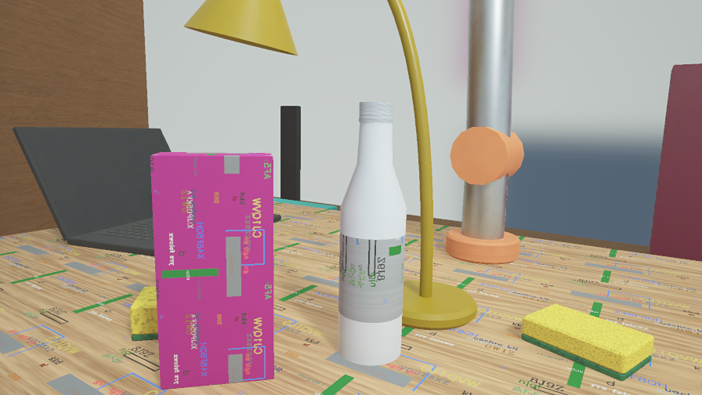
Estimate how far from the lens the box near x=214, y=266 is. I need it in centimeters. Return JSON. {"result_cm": 35.2}
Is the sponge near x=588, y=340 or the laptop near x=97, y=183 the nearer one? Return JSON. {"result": "sponge"}
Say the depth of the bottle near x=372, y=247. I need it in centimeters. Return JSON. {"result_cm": 38.6}
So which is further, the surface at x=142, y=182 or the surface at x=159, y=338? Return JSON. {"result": "surface at x=142, y=182"}
